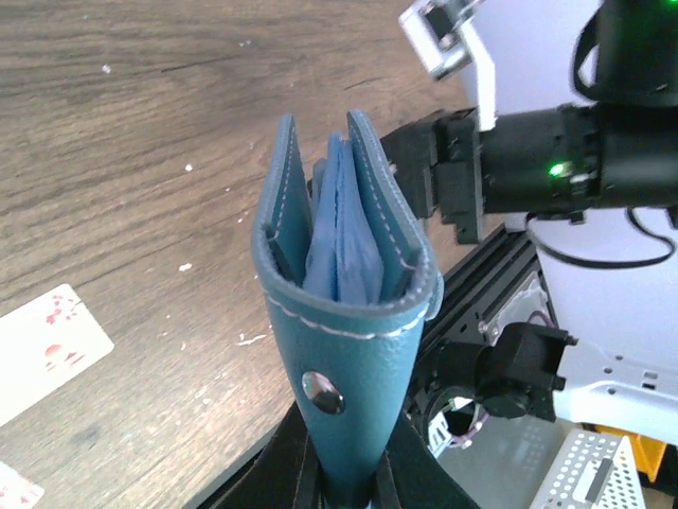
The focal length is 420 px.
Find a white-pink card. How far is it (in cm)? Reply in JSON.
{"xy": [53, 339], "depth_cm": 26.0}
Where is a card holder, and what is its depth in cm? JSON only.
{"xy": [346, 355], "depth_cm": 5.0}
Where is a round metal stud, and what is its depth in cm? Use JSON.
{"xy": [321, 391], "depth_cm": 5.6}
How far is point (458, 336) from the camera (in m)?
0.52
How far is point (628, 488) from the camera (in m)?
0.57
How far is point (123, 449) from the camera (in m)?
0.28
